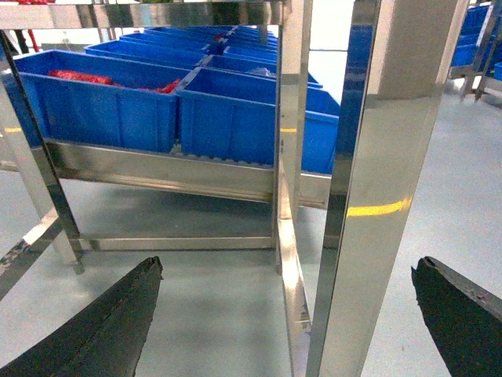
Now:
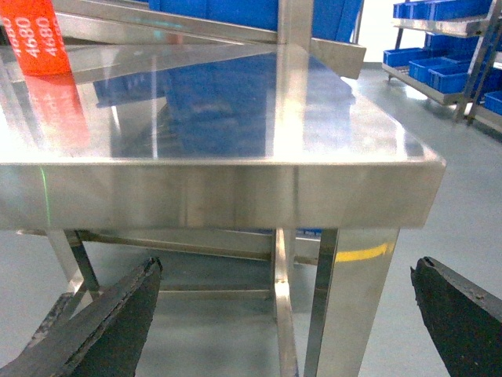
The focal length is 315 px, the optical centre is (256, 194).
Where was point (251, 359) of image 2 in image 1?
[251, 308]
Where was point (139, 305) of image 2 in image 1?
on the gripper
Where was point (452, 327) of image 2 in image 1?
on the gripper
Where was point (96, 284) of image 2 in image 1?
[76, 228]
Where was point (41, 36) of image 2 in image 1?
out of view
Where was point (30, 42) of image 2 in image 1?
out of view
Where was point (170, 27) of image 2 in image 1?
out of view
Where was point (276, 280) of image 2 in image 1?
[280, 216]
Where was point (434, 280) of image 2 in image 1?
on the gripper
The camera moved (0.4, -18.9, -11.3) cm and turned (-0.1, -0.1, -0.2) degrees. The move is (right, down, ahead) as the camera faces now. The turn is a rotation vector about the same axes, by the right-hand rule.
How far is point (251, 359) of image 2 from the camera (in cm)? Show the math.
Same point in image 1: (251, 308)
Lens distortion: small
Without the rotation = (251, 308) rotated by (0.1, 0.1, 0.2) degrees = (251, 307)
Disparity in y = 307 − 359 = -52 px
Pixels from centre = 307 − 194 = 113 px
Depth = (focal length × move down − pixels from centre × move ahead) / disparity = (315 × (-18.9) − 113 × (-11.3)) / (-52) = (-5953.5 − (-1276.9)) / (-52) = -4676.6 / (-52) = 89.9 cm
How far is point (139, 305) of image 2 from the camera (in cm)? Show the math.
Same point in image 1: it moves with the camera, so can't triangulate
Depth by eye ≈ 8.5 cm
